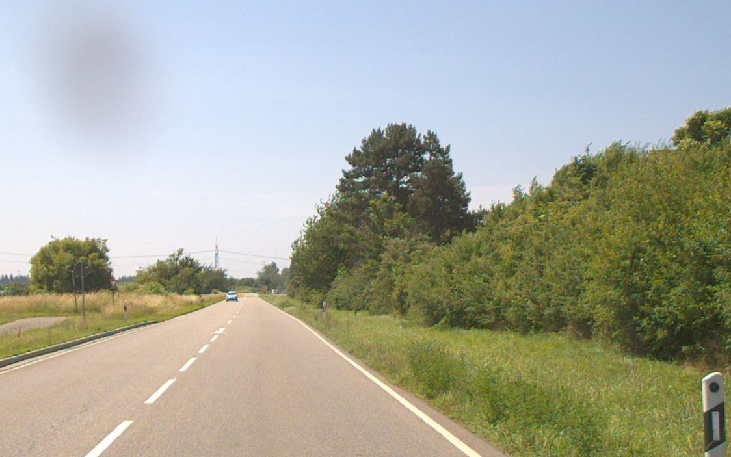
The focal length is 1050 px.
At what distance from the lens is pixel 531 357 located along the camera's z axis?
65.9 ft

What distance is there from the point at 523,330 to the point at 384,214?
158ft

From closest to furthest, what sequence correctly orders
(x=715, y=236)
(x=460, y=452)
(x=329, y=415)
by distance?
(x=460, y=452) < (x=329, y=415) < (x=715, y=236)

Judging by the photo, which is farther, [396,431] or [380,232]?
[380,232]

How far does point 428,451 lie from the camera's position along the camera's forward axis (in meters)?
10.0

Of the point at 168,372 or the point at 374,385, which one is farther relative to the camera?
the point at 168,372

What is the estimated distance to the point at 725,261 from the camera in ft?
55.2

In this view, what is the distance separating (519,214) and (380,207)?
44.4 meters

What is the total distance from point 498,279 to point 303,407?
692 inches

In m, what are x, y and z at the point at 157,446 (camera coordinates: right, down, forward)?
(-2.07, 2.06, 10.23)

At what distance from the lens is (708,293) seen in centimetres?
1710

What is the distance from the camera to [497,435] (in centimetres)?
1087

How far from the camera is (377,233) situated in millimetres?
76741

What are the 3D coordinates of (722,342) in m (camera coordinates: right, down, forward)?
(5.65, 1.74, 17.09)

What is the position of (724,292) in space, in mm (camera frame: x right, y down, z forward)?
(5466, 943, 16473)

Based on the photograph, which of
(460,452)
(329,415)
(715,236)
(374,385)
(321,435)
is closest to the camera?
(460,452)

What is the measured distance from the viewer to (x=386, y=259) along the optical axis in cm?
6349

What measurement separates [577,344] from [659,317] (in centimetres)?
278

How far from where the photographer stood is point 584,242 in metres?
21.7

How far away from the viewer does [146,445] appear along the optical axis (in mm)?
10386

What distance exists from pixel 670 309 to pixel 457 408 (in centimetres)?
673

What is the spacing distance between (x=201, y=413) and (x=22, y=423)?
7.29 ft

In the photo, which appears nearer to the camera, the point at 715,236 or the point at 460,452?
the point at 460,452
